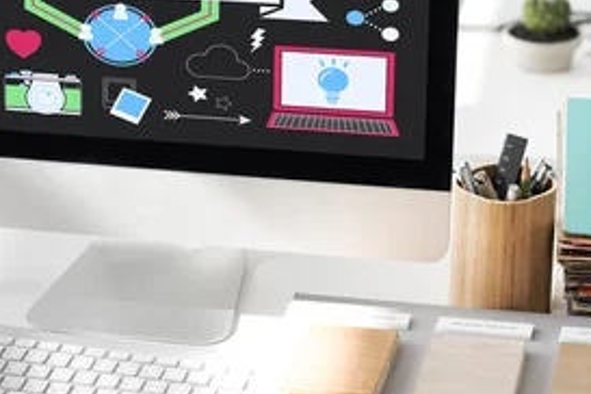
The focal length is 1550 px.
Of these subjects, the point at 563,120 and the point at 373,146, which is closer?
the point at 373,146

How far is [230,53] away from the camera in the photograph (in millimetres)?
1334

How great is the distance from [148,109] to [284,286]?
0.25 meters

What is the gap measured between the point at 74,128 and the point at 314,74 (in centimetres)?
23

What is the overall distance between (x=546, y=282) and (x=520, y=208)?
0.08 metres

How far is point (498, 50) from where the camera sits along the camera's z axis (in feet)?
6.82

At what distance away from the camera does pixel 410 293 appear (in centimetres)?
150

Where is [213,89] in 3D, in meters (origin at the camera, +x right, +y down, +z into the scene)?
(-0.07, -0.09, 1.35)

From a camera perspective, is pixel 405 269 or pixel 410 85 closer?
pixel 410 85

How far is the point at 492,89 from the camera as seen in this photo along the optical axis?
6.38 ft

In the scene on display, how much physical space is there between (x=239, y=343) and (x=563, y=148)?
1.23 feet

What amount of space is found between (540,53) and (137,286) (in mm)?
737

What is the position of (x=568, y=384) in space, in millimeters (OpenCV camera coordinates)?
(215, 147, 1228)

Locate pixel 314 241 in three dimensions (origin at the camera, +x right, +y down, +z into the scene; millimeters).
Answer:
(17, 39, 1360)

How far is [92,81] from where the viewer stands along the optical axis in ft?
4.48

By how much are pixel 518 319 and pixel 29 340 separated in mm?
429

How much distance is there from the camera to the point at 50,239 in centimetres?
160

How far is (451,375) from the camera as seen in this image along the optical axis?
1248 mm

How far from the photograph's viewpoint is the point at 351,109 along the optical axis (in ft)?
4.33

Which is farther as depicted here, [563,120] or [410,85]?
[563,120]

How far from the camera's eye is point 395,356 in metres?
1.29
